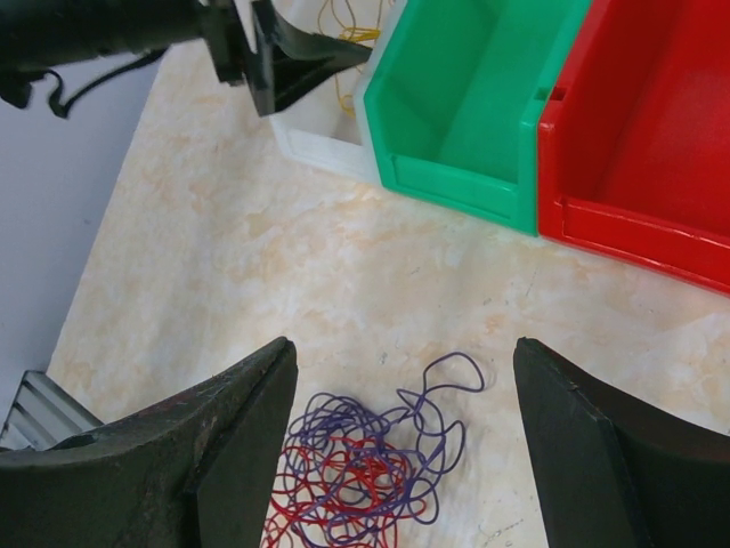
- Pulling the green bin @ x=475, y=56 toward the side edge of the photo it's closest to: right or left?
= right
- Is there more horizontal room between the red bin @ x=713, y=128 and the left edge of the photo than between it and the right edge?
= yes
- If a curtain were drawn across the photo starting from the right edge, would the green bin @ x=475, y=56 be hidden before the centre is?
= yes
